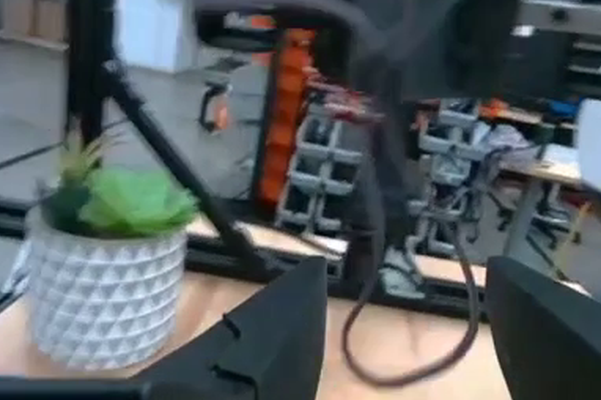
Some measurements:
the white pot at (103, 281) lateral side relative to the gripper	Left.
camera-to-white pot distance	16 inches.
